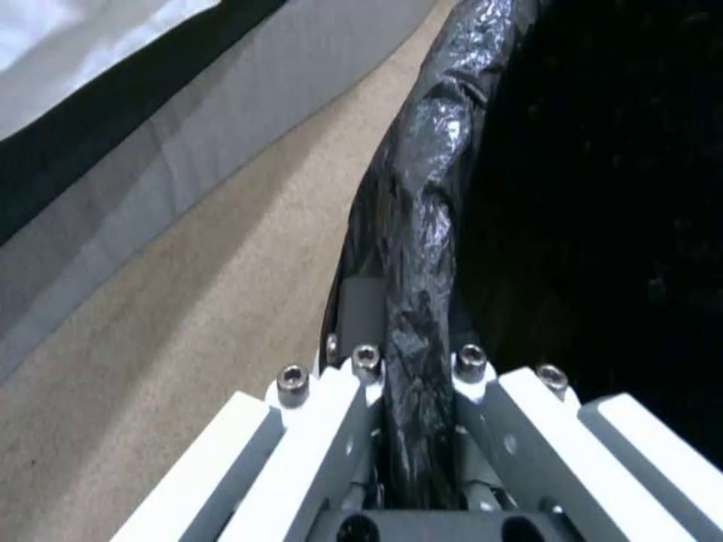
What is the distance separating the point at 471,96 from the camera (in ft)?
0.372

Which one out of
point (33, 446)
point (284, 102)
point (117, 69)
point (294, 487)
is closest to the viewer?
point (294, 487)

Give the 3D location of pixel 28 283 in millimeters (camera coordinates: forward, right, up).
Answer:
(413, -380, -13)

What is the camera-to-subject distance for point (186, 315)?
1.628 ft

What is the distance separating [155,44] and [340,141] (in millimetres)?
388

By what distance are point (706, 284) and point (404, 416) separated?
0.205 metres

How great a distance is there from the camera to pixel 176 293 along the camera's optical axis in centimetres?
50.9

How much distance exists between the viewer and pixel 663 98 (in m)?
0.173

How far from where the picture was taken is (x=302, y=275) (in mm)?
547

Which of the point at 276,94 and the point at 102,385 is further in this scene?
the point at 276,94

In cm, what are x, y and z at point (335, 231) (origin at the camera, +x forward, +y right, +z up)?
(59.1, -4.3, 4.5)

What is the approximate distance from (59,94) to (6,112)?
0.036 meters

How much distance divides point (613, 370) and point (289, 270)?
41.6 centimetres

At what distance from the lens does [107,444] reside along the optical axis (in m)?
0.413

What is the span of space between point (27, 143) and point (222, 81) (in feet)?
0.915

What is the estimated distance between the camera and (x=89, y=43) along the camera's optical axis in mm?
262

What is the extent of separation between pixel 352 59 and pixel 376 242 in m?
0.679

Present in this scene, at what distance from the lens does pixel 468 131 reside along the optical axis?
0.110m

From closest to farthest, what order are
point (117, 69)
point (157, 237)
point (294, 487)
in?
point (294, 487) → point (117, 69) → point (157, 237)

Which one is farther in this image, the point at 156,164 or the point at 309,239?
the point at 309,239

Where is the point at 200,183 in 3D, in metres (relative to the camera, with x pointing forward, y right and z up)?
(0.566, -0.250, 0.099)

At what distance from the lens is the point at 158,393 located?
0.445m

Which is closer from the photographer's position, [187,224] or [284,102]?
[187,224]
